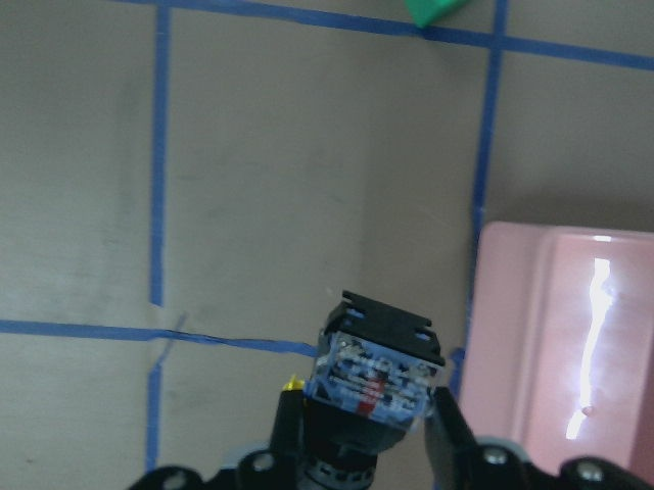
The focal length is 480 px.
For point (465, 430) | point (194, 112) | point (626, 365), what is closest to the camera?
point (465, 430)

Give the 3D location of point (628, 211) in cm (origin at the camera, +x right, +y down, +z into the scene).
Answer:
(24.0, -2.7, 37.9)

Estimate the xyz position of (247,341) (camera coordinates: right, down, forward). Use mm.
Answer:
(-63, 74, 367)

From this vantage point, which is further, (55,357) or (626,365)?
(626,365)

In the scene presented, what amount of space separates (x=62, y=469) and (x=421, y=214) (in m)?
0.343

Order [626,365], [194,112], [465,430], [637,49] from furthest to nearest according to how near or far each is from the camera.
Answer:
[626,365]
[637,49]
[194,112]
[465,430]

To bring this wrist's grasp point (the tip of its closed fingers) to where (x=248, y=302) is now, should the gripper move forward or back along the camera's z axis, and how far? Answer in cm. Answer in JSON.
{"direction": "forward", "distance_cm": 20.1}

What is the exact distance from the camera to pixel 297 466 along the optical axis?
0.121 meters

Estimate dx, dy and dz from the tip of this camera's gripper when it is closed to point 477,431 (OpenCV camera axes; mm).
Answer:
(98, 80, 189)

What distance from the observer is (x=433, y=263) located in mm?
370

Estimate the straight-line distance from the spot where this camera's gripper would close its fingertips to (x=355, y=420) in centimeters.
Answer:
2.4

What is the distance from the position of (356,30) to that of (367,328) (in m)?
0.261

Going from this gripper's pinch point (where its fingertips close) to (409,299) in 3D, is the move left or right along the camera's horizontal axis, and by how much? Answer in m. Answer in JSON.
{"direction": "right", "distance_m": 0.051}

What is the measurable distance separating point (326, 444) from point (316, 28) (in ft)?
0.942

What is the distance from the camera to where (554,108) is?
35.9cm

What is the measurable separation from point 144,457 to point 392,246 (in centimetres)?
25.7

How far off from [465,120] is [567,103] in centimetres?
8.1

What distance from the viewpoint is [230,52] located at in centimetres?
33.1

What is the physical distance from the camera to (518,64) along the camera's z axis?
0.352 meters

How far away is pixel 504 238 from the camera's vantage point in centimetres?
32.7

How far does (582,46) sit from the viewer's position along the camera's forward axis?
35.4 cm

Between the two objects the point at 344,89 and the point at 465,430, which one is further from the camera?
the point at 344,89

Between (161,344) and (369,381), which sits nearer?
(369,381)

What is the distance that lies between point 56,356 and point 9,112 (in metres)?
0.178

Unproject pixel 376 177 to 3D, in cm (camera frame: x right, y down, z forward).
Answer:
(3.5, -5.1, 35.5)

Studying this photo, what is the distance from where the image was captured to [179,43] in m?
0.327

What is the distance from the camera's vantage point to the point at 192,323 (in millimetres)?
360
